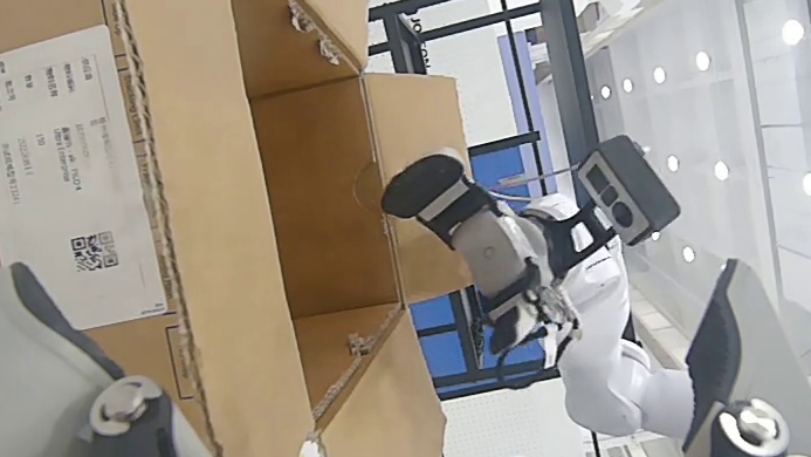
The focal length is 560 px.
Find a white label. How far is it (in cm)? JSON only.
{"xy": [55, 149], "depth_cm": 24.2}
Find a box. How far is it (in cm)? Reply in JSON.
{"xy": [149, 110], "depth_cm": 11.9}
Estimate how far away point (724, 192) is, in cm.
602.3
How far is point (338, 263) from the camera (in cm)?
56.4
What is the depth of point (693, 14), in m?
5.891
